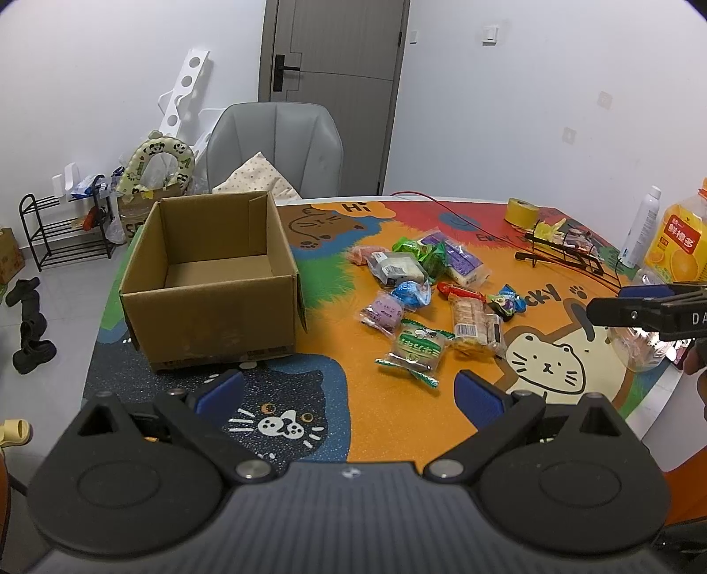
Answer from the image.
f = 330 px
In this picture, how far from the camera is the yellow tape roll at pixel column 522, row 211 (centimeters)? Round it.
~68 centimeters
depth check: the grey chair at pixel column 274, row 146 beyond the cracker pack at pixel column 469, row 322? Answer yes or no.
Yes
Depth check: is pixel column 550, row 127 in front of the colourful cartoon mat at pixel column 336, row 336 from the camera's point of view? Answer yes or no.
No
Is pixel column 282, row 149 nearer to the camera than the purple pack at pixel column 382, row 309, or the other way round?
The purple pack at pixel column 382, row 309
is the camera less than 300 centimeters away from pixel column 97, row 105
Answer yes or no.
Yes
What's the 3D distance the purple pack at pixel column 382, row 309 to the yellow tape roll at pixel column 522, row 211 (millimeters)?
~524 millimeters
